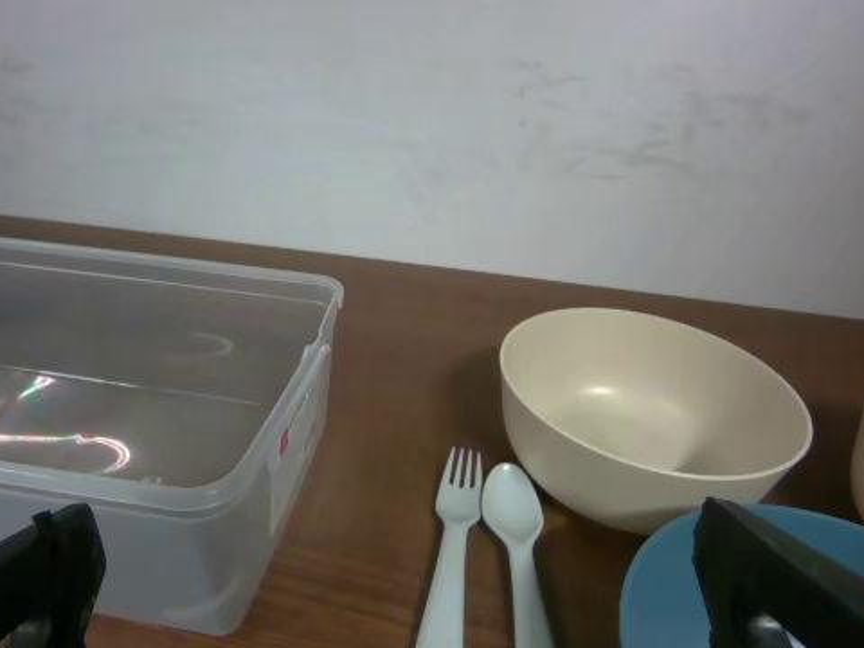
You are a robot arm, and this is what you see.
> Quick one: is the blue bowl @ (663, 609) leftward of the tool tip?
No
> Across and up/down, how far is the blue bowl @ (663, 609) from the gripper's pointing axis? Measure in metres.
Right by 0.109 m, down by 0.126 m
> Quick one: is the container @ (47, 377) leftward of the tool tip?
Yes
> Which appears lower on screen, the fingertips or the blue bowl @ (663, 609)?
The blue bowl @ (663, 609)
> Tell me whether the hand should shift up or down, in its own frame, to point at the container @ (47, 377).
Down
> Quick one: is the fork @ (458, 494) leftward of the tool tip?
No
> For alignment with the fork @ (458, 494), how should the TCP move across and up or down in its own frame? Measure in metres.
Right by 0.041 m, down by 0.154 m
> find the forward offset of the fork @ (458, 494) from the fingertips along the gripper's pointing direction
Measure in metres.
0.188 m
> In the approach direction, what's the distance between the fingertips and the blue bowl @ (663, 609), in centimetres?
8.9 cm
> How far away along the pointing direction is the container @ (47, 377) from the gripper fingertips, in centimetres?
28.9 cm
